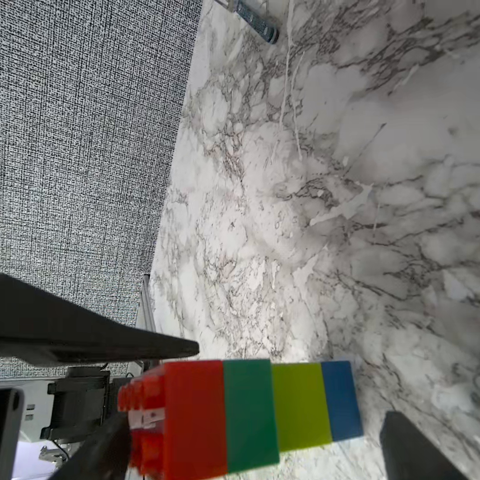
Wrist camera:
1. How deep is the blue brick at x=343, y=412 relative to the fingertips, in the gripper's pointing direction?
Roughly 3.4 centimetres ahead of the tips.
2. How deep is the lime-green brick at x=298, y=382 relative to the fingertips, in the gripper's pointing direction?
Roughly 3.4 centimetres ahead of the tips.
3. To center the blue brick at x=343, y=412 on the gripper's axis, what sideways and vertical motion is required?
Move the gripper 4.1 centimetres right and 3.2 centimetres down.
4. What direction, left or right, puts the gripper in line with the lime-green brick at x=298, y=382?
Right, no doubt.
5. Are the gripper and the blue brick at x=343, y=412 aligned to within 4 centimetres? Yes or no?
No
